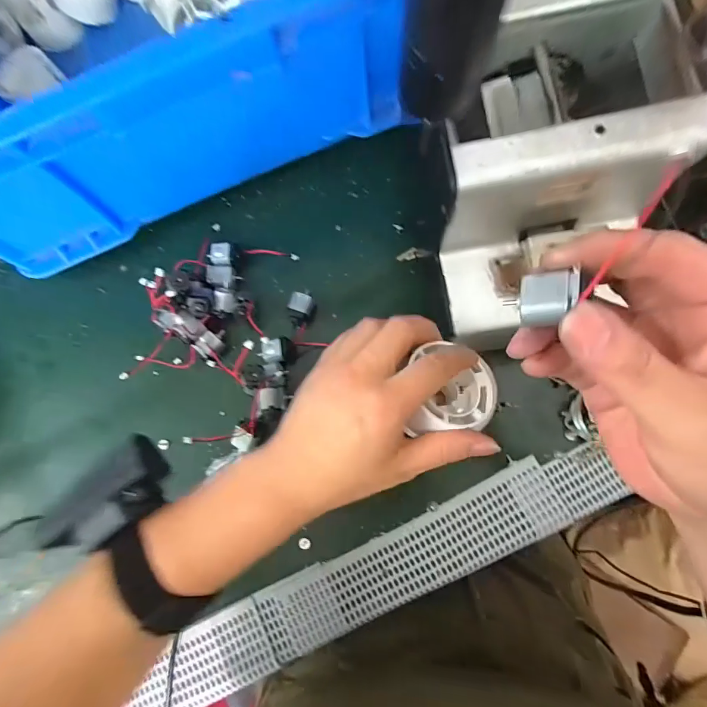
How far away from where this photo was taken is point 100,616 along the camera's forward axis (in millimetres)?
198

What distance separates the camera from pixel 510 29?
23.3cm

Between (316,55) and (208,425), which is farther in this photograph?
(208,425)

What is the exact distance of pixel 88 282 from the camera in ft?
1.15

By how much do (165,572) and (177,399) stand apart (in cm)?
18.5

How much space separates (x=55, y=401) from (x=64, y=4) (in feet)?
1.19

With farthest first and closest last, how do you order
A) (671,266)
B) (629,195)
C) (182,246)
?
(182,246) > (629,195) > (671,266)

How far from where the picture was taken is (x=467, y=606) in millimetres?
314

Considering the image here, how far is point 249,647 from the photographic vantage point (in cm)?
28.5

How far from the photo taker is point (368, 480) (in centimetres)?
20.4

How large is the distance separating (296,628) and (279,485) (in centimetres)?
16.3

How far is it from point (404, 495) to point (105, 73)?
1.242ft

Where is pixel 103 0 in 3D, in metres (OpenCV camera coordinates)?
(-0.232, -0.323, 0.395)

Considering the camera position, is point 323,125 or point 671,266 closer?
point 671,266

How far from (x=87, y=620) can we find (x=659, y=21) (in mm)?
422

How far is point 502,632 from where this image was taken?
0.946 ft

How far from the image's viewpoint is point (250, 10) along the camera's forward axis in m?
0.23

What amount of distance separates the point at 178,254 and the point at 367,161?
0.19 meters

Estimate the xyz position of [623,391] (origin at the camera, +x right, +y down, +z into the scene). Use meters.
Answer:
(0.088, 0.013, 0.133)

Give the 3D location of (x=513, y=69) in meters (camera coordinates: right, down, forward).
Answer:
(0.092, -0.162, 0.249)

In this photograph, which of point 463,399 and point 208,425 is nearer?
point 463,399

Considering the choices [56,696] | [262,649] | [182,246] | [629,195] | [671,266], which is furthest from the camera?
[182,246]

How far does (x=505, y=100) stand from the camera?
231 mm
